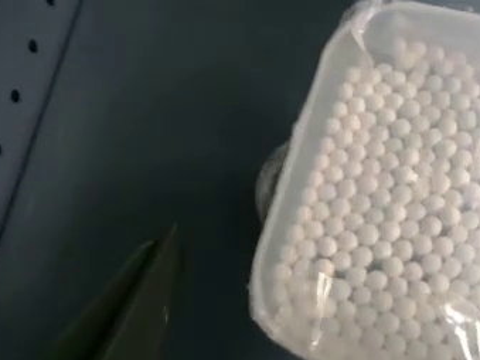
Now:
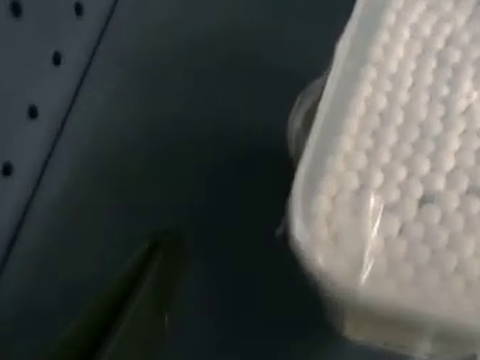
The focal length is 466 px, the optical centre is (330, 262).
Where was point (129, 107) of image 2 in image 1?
[88, 135]
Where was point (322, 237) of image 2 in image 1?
moved
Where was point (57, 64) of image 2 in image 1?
[16, 101]
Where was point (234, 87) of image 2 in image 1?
[185, 111]
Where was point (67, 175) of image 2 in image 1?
[34, 204]
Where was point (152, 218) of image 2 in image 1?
[114, 242]
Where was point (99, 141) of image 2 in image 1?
[63, 169]
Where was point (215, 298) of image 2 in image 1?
[176, 313]
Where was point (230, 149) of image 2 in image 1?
[183, 172]
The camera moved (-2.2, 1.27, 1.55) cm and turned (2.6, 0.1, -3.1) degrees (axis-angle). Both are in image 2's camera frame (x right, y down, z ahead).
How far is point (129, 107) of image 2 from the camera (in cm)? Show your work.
In image 1: (88, 135)
Lens distortion: small
Without the rotation = (88, 135) rotated by (-2.6, -0.1, 3.1) degrees = (96, 145)
Parallax in y = 145 - 107 = 38 px
Pixels from centre = 145 - 262 = -117 px
Depth = (focal length × move down - pixels from centre × move ahead) / parallax = (466 × 1.27 - (-117) × 1.55) / 38 = (591.82 - (-181.35)) / 38 = 773.17 / 38 = 20.3 cm
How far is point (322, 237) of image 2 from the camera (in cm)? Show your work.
In image 1: it moved, so can't triangulate
Estimated depth ≈ 8.6 cm
